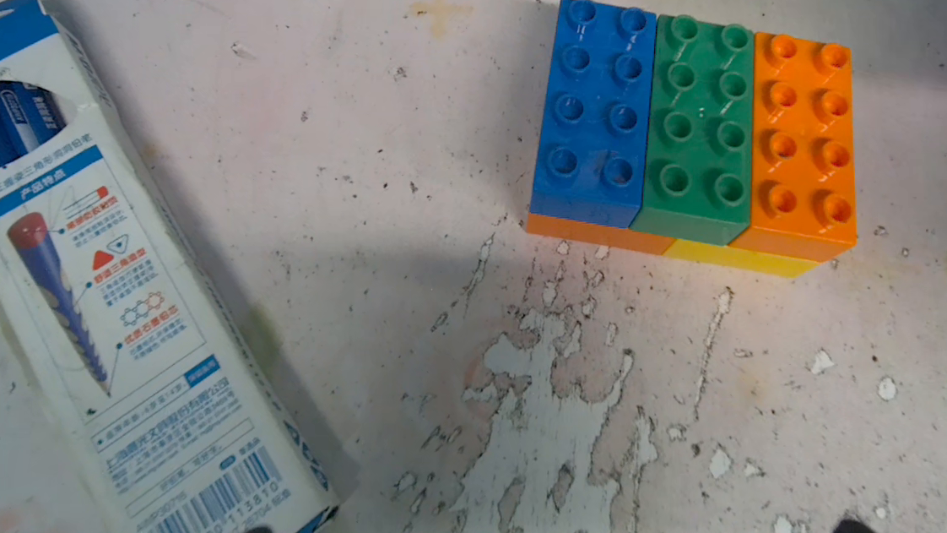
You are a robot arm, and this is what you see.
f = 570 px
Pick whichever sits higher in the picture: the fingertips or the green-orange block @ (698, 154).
The green-orange block @ (698, 154).
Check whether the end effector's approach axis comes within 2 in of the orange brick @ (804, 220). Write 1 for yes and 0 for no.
0
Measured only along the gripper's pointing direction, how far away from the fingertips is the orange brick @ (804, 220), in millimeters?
84 mm.
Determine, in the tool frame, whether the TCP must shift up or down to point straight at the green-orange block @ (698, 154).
Up.
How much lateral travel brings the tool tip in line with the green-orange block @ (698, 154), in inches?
Right: 1.7 in.
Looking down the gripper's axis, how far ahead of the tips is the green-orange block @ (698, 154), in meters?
0.096 m.
